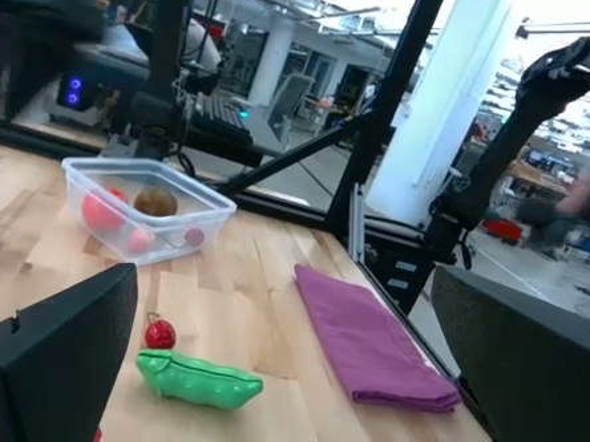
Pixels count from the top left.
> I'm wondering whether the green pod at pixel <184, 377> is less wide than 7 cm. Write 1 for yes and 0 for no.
1
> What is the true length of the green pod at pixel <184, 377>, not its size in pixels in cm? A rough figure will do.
9
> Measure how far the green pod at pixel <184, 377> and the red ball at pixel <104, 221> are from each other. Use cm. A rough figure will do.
24
